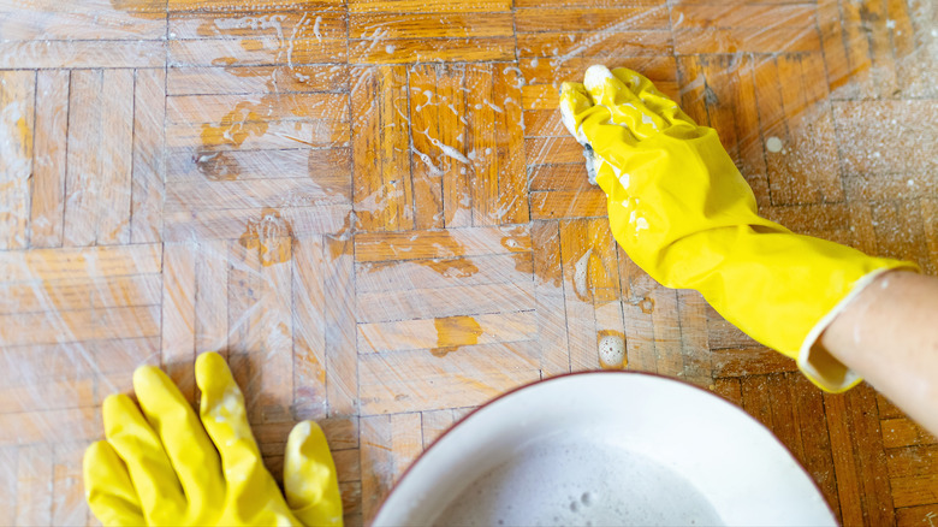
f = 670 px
The length of the glove finger seen at [180, 434] is what? (in m) Answer in a sentence.
Answer:
The longest measurement of the glove finger seen at [180, 434] is around 0.100 m.
What's the as-the-crow-flies distance from the yellow rubber glove seen at [710, 221] to the bowl rim seen at [595, 373]? (in m) Answer in a sentence.
Answer:
The segment joining the yellow rubber glove seen at [710, 221] and the bowl rim seen at [595, 373] has a length of 0.129 m.
Can the hand, opened 0.05 m, get around the glove finger seen at [180, 434]? Answer yes or no.
Answer:
Yes.
Depth of the bowl rim seen at [595, 373] from the viewer? (in m) Answer in a sentence.
Answer:
Along the camera's viewing axis, the bowl rim seen at [595, 373] is 0.379 m out.
how long the wood plank seen at [248, 217] is? (in m) Answer in a sentence.
Answer:
In the real world, the longest dimension of the wood plank seen at [248, 217] is about 0.130 m.
Can you see whether the glove cuff seen at [821, 356] or the wood plank seen at [248, 217] is farther from the camera? Answer in a sentence.
Answer:
In this photo, of the glove cuff seen at [821, 356] and the wood plank seen at [248, 217], the more distant one is the wood plank.
